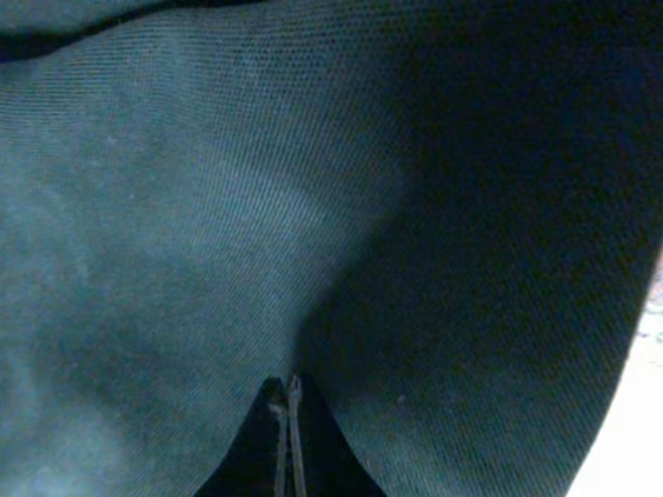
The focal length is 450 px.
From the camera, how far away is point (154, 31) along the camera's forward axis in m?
0.089

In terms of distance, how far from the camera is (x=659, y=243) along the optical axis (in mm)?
77

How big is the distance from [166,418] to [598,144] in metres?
0.117

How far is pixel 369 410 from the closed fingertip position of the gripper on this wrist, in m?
0.018

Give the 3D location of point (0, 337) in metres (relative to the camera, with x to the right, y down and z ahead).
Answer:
(-0.109, 0.029, 0.137)

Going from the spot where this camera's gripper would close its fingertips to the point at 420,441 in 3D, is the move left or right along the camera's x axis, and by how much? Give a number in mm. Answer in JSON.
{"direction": "right", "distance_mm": 28}

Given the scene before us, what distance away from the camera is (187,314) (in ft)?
0.365

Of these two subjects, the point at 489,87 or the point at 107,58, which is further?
the point at 107,58

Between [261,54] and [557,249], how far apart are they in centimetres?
6.3

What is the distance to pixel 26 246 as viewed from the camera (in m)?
0.125

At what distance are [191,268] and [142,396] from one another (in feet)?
0.146

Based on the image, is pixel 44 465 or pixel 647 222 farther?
pixel 44 465

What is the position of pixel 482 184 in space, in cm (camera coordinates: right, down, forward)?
(2.6, -1.1, 8.1)

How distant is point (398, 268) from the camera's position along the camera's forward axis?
0.092m

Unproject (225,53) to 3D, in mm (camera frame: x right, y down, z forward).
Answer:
(-21, -38, 85)

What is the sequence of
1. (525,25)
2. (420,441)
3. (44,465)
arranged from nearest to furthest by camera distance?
(525,25)
(420,441)
(44,465)

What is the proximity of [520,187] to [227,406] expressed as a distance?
85 mm

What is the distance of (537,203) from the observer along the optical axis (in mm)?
79

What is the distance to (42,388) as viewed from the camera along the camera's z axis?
13.5 centimetres

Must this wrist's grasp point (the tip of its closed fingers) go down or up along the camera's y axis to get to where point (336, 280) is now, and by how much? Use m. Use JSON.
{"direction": "up", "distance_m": 0.028}

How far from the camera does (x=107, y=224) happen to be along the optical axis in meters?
0.112

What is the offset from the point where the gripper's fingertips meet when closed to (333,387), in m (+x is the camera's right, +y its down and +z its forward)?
(0.010, -0.004, 0.005)

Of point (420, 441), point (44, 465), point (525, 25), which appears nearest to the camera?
point (525, 25)

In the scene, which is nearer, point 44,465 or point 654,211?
point 654,211

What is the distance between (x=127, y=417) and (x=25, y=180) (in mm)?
74

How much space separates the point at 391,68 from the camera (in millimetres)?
77

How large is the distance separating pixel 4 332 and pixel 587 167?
0.538 ft
